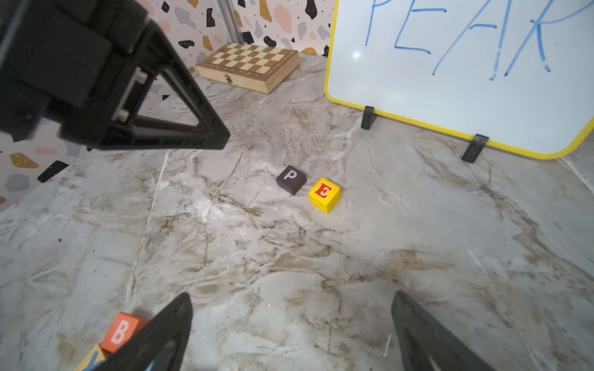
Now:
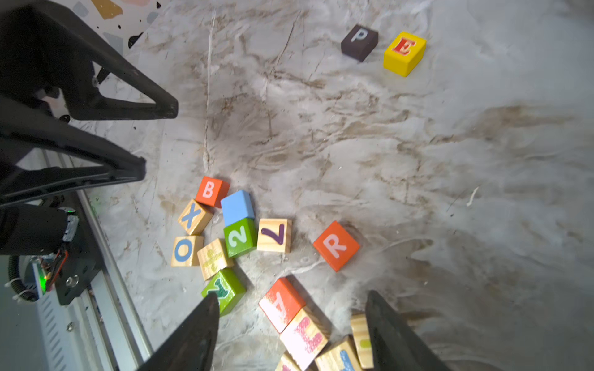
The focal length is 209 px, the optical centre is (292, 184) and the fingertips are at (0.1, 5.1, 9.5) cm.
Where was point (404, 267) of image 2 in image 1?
out of view
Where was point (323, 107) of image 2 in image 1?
[258, 235]
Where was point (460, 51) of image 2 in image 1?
[367, 195]
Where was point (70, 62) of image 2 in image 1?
out of view
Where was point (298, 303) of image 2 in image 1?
out of view
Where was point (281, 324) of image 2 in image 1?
out of view
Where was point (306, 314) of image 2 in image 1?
out of view
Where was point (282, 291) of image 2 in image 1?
out of view
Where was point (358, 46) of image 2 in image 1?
[290, 182]
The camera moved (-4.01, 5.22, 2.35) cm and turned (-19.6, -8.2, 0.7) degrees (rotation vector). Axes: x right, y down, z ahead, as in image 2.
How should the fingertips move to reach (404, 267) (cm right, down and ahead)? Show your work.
Match in image 1: out of view, so can't triangulate
Depth ≈ 17.2 cm
Right of the camera ≈ 9.2 cm
Down from the camera ≈ 6.5 cm
Offset = (right, down, depth) - fingertips = (9.2, 6.5, 17.2) - (0.1, 5.1, 9.5) = (9.1, 1.4, 7.7) cm
Would the fingertips close on that exact spot? no
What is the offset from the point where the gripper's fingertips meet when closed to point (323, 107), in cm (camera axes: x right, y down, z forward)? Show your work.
Match in image 1: (258, 235)
Lens distortion: small, but non-square pixels can throw off triangulation
Depth ≈ 24.2 cm
Right of the camera ≈ 3.6 cm
Down from the camera ≈ -8.3 cm
Offset = (right, down, depth) - fingertips = (3.6, -8.3, 24.2) - (0.1, 5.1, 9.5) = (3.5, -13.4, 14.7) cm
Would the fingertips close on that exact spot? no
